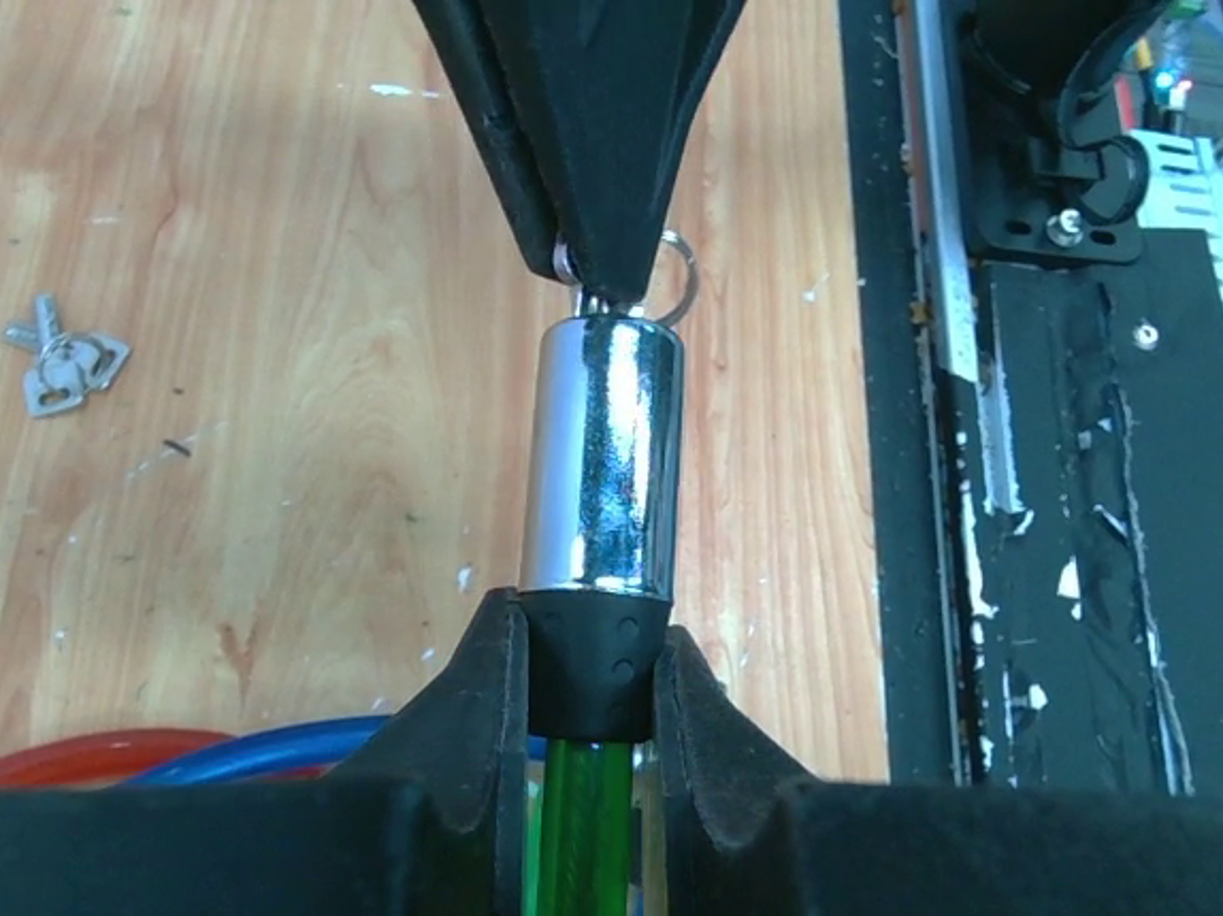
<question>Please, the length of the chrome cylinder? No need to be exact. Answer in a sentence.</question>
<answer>I'd guess 4cm.</answer>
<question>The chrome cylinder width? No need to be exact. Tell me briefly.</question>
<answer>Around 2cm across.</answer>
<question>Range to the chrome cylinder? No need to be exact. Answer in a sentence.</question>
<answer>The chrome cylinder sits about 12cm away.</answer>
